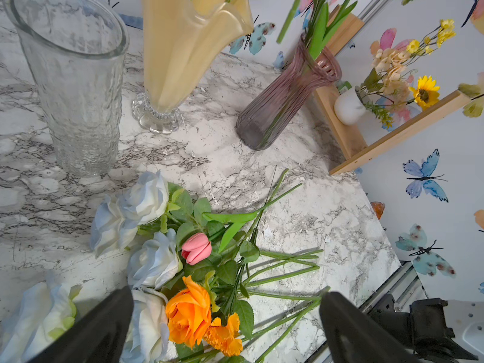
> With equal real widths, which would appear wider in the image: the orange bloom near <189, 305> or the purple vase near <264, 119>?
the orange bloom
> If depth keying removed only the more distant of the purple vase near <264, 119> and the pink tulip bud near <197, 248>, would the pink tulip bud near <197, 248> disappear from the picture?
no
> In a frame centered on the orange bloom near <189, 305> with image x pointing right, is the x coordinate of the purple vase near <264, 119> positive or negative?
positive
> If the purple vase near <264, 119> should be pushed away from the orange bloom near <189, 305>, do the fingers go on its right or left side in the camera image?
left
